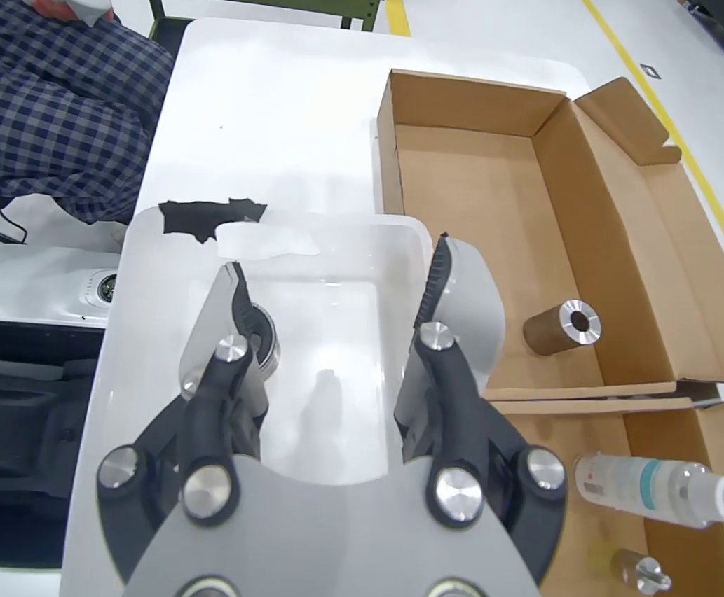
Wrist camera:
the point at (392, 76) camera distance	0.33m
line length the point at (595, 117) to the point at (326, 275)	0.38m
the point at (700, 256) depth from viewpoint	0.42m
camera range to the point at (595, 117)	0.38m
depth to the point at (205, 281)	0.29m
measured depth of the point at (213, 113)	0.35m
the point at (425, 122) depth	0.39m
